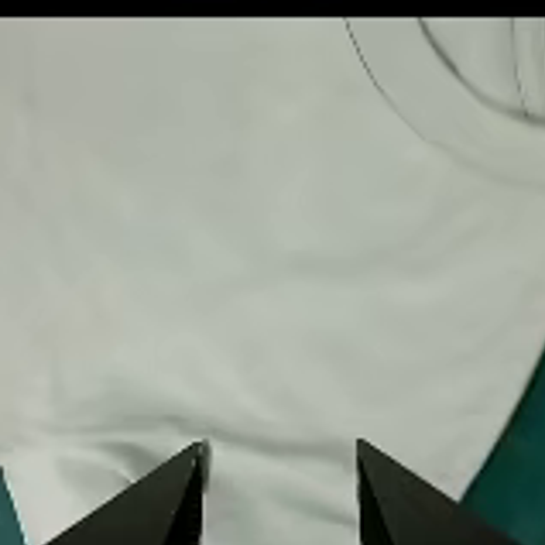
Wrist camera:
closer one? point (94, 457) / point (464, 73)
point (464, 73)
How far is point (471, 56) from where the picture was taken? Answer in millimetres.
268
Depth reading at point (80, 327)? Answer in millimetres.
335
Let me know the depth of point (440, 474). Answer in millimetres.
312
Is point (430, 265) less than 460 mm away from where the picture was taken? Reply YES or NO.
YES
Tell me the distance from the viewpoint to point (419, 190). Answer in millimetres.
282
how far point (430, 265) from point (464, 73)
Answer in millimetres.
65
